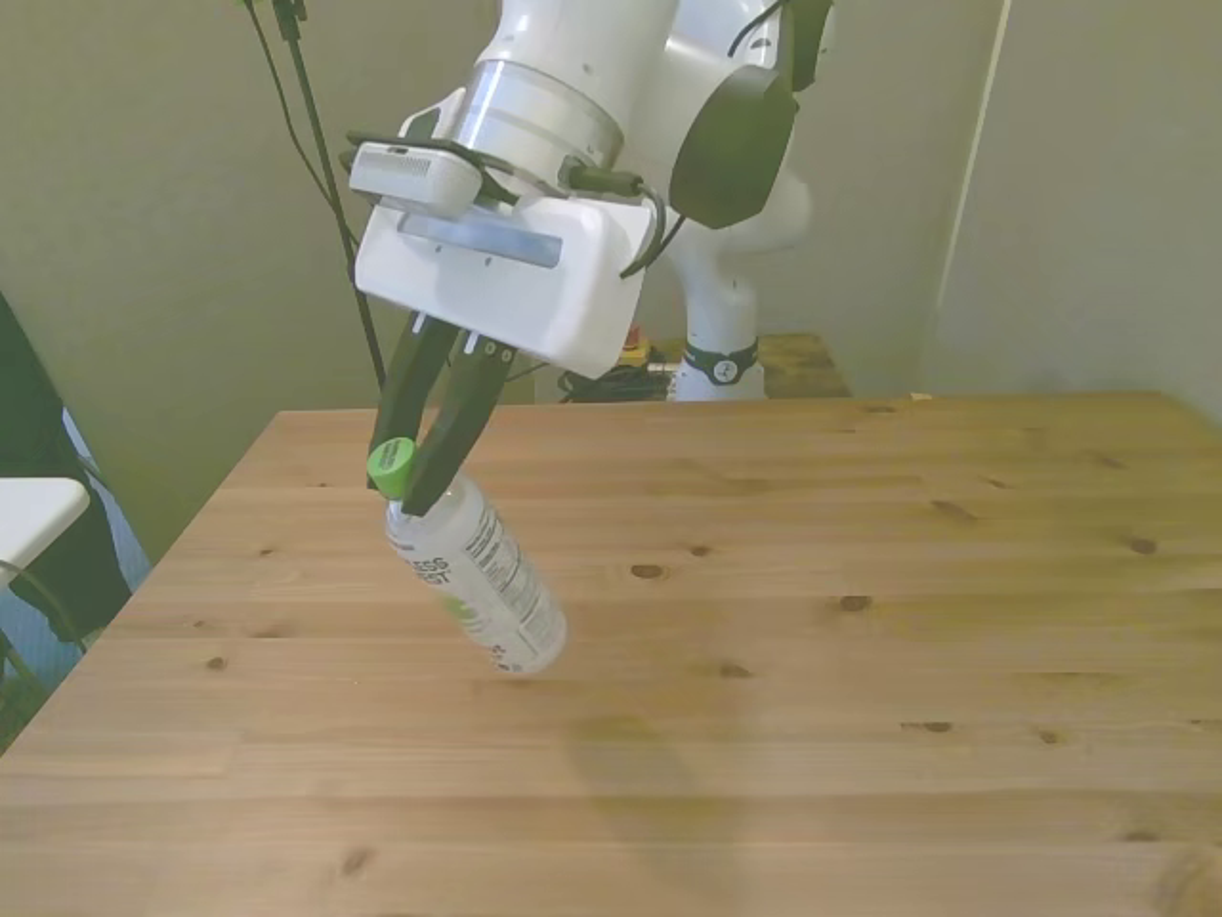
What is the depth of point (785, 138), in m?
0.445
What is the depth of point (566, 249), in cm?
34.0
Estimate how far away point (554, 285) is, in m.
0.340
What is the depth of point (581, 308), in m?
0.327
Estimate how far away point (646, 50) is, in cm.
37.2
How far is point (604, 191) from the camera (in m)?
0.353
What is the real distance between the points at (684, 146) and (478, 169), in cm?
13.4
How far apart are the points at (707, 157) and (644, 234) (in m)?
0.135
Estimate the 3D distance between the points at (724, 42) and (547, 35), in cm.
26.6
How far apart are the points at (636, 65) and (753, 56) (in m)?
0.157
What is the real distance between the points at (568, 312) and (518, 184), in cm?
8.5
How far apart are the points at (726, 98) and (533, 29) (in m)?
0.127
